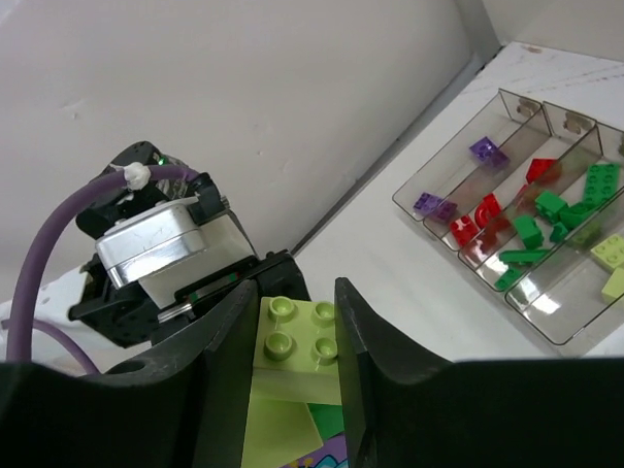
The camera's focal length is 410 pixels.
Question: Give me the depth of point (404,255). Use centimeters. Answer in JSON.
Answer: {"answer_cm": 63.1}

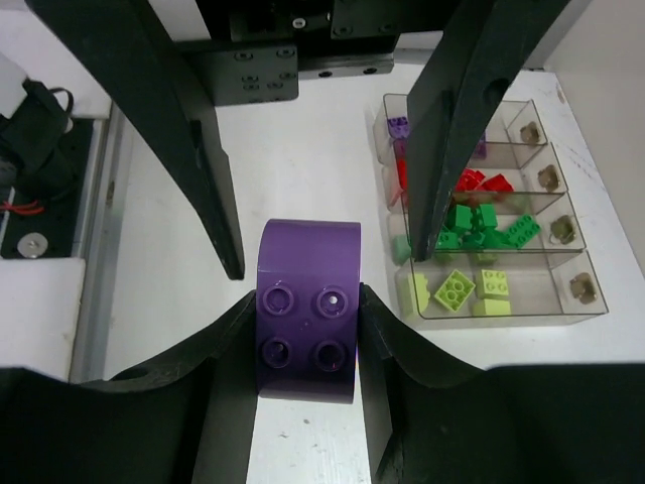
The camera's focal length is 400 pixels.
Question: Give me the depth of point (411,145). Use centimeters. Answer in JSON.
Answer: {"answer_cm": 17.7}

